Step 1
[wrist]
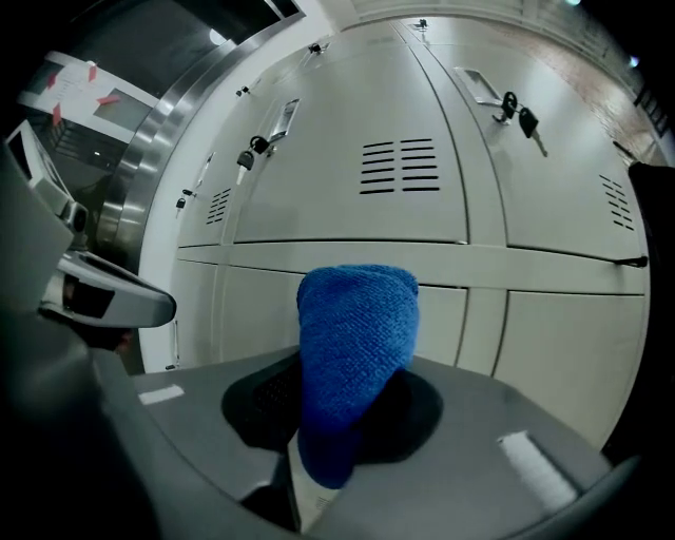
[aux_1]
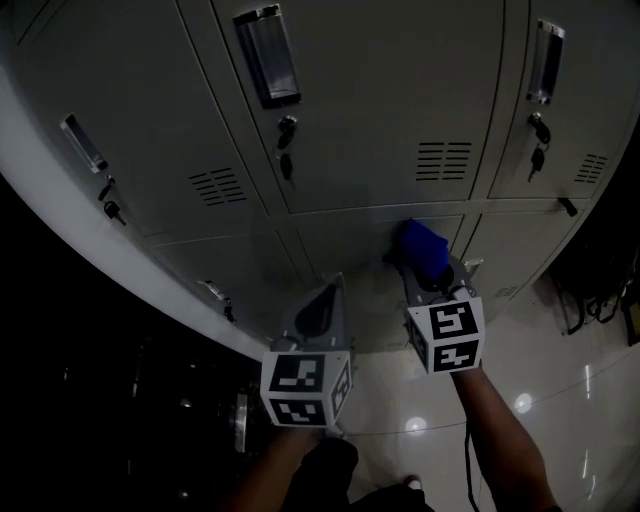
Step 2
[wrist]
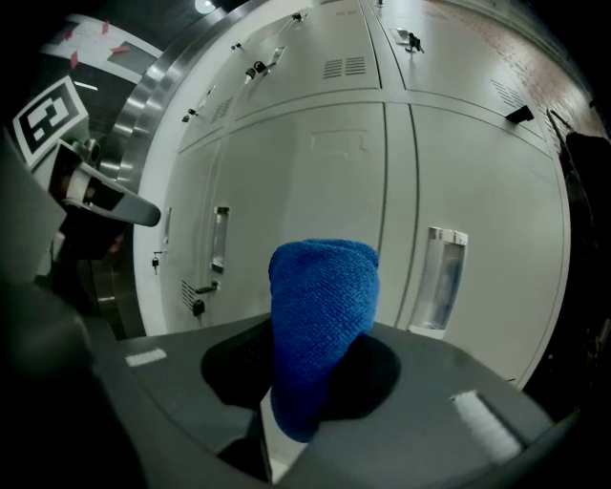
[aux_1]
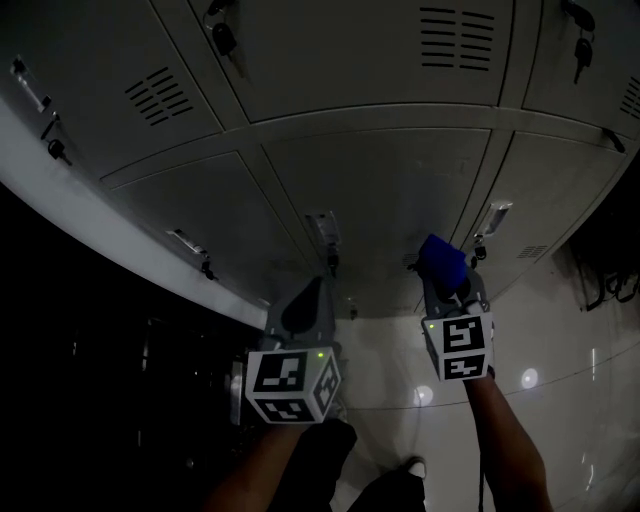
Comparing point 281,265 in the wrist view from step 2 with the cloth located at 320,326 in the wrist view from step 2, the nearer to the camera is the cloth located at 320,326 in the wrist view from step 2.
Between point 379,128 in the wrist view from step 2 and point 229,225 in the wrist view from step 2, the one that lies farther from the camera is point 229,225 in the wrist view from step 2.
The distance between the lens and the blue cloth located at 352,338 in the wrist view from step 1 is 63 mm.
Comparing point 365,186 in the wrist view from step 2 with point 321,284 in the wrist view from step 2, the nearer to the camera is point 321,284 in the wrist view from step 2.
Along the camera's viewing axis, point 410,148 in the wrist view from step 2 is 112 mm out.
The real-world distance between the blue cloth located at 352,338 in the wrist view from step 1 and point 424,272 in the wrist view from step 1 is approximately 73 mm.
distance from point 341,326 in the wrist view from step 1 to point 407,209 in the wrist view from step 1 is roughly 100 mm
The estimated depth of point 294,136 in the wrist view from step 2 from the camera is 164 mm.
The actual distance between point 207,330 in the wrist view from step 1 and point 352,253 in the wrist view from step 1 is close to 263 mm.
